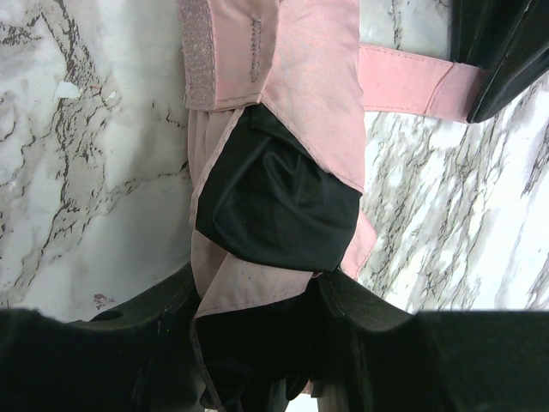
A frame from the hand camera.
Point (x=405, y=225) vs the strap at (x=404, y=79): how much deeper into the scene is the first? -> 4.1 centimetres.
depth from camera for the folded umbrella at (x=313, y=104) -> 9.1 centimetres.
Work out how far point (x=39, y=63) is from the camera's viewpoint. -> 10.8 centimetres.
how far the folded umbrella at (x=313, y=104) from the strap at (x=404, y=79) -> 10.6 centimetres.
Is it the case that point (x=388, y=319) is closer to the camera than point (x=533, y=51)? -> Yes.
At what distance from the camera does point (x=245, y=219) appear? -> 8.6 centimetres.
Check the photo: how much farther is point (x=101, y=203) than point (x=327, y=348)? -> 5.1 centimetres.
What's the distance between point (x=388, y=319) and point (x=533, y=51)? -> 15.4 centimetres.
